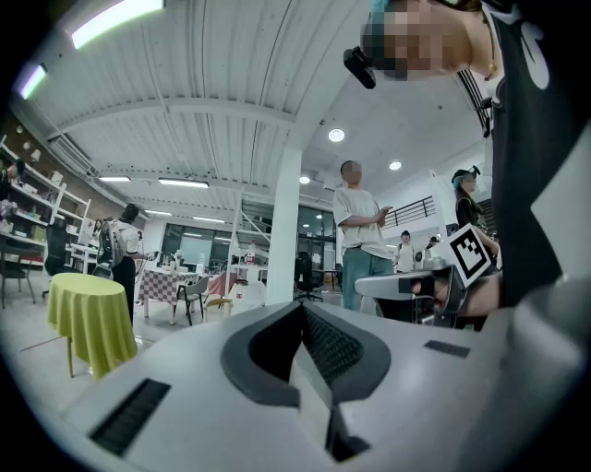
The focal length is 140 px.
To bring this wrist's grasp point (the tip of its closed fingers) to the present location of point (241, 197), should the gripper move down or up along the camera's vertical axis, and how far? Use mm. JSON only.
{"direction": "up", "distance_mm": 534}

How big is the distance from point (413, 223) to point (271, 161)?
665.0cm

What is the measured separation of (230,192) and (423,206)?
7.75 meters

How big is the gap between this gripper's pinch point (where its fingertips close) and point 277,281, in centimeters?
140.8

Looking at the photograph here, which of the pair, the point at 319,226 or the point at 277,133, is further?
the point at 319,226

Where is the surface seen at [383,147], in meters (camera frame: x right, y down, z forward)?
(3.162, -3.334, 4.266)

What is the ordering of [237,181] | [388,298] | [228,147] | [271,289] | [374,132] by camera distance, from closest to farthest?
[388,298] → [271,289] → [228,147] → [237,181] → [374,132]

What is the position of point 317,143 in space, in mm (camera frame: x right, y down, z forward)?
(640, -3379, 4546)

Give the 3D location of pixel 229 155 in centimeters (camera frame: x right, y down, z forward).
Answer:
(-132.8, -151.5, 226.0)

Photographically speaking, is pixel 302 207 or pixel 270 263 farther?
pixel 302 207

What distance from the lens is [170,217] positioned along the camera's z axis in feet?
14.74

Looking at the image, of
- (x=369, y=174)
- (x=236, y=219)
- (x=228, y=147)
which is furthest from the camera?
(x=369, y=174)

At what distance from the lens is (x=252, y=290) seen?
7.006ft

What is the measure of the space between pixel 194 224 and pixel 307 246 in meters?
5.50

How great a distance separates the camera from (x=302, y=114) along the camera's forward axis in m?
1.44

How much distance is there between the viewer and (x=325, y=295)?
13.660 feet

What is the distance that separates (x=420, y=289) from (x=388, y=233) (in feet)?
26.12

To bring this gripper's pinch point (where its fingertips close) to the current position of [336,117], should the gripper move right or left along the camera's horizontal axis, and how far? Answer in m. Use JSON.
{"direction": "right", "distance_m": 1.118}

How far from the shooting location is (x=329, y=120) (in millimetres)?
3573

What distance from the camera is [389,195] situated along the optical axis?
6.71 m

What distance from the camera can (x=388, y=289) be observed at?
0.500ft

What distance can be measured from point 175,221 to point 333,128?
686.7 cm

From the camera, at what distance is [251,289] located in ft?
7.25

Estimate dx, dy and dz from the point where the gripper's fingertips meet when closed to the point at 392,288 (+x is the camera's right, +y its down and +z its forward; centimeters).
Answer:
(10.8, 1.3, 3.9)

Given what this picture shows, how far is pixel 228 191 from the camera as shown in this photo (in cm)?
355.5

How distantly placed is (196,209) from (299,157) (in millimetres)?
4626

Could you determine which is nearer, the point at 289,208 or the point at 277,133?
the point at 289,208
